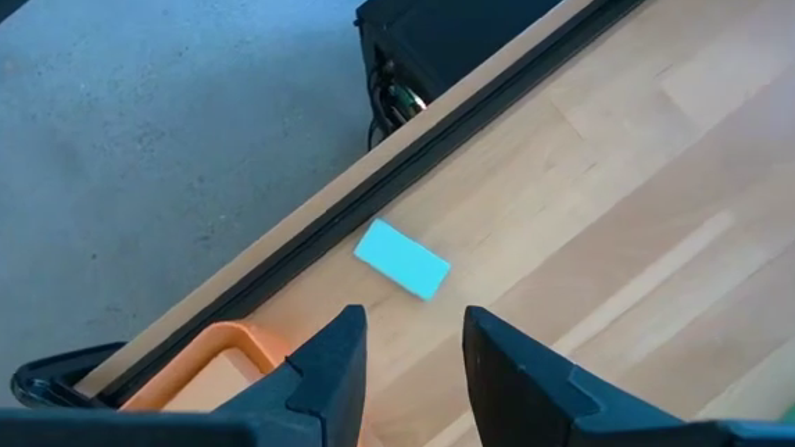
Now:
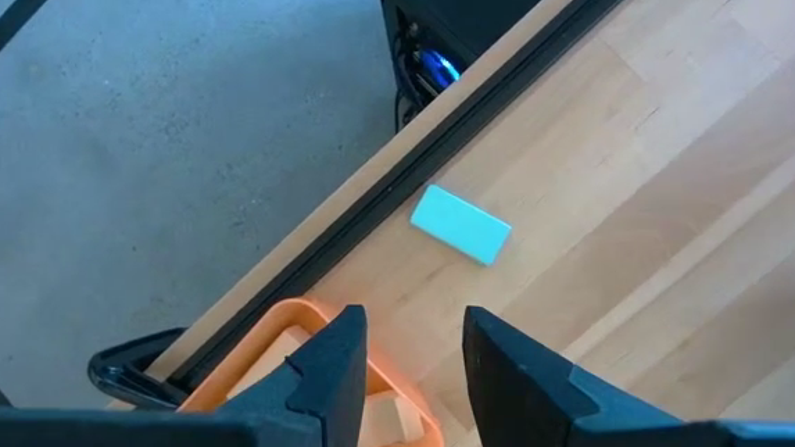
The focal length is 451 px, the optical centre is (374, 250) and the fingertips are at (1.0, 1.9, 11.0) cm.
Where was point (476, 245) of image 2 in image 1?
[416, 280]
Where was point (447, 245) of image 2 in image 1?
[388, 278]
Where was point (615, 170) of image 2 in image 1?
[552, 218]
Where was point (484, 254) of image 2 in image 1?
[424, 290]
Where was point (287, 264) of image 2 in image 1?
[235, 282]
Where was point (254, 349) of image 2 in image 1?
[186, 370]
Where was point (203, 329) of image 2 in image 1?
[140, 345]
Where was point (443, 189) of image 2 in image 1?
[388, 224]
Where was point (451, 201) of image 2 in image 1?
[395, 237]
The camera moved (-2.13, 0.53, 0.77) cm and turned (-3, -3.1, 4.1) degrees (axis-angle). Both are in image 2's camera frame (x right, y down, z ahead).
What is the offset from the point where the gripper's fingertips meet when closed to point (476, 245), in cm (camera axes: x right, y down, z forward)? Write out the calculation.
Match in image 1: (416, 280)
Lens distortion: small
Corrected for the turn = (416, 280) rotated by (3, 3.1, -4.1) degrees = (442, 253)
Parallax in x = 442 - 476 = -34 px
Pixels from centre = 442 - 374 = 68 px
Depth = (focal length × move right - pixels from centre × move ahead) / parallax = (451 × (-2.13) - 68 × 0.77) / (-34) = (-960.63 - 52.36) / (-34) = -1012.99 / (-34) = 29.8 cm
Right of the camera = (x - centre x) × depth / focal length = (476 - 374) × 29.8 / 451 = 6.7 cm
Down from the camera = (y - centre y) × depth / focal length = (245 - 250) × 29.8 / 451 = -0.3 cm
From the fingertips = (right, down, depth) - fingertips = (6.7, -0.3, 29.8) - (1.0, 1.9, 11.0) = (5.7, -2.2, 18.8) cm
Is that point where the fingertips would close? no
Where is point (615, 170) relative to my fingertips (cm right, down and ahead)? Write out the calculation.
Match in image 1: (552, 218)
Lens distortion: small
Corrected for the turn = (552, 218) rotated by (3, 3.1, -4.1) degrees = (578, 179)
Parallax in x = 578 - 615 = -37 px
Pixels from centre = 578 - 374 = 204 px
Depth = (focal length × move right - pixels from centre × move ahead) / parallax = (451 × (-2.13) - 204 × 0.77) / (-37) = (-960.63 - 157.08) / (-37) = -1117.71 / (-37) = 30.2 cm
Right of the camera ≈ 16.3 cm
Down from the camera ≈ -5.5 cm
From the fingertips = (right, down, depth) - fingertips = (16.3, -5.5, 30.2) - (1.0, 1.9, 11.0) = (15.3, -7.4, 19.2) cm
Is that point where the fingertips would close? no
